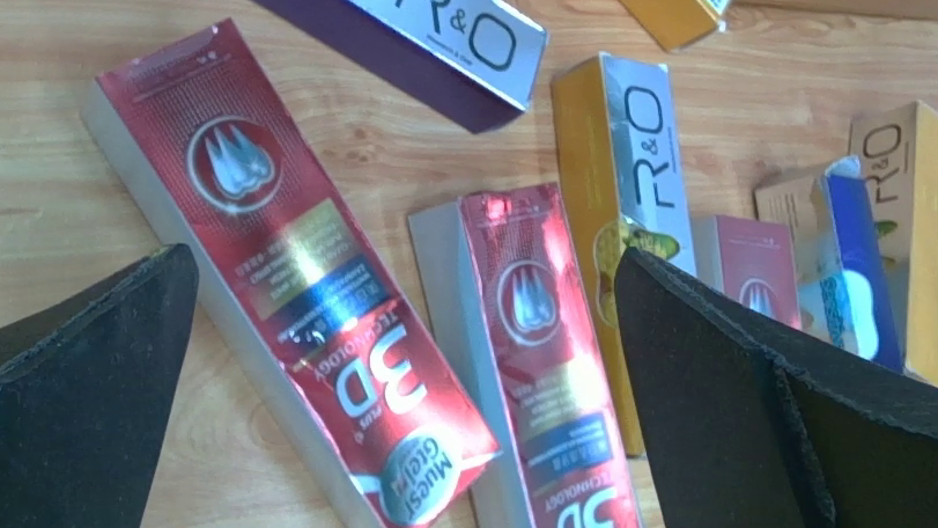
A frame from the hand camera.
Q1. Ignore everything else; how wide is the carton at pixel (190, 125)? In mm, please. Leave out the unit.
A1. 62

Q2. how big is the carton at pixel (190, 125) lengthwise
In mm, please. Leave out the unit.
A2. 192

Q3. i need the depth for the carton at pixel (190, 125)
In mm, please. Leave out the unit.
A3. 262

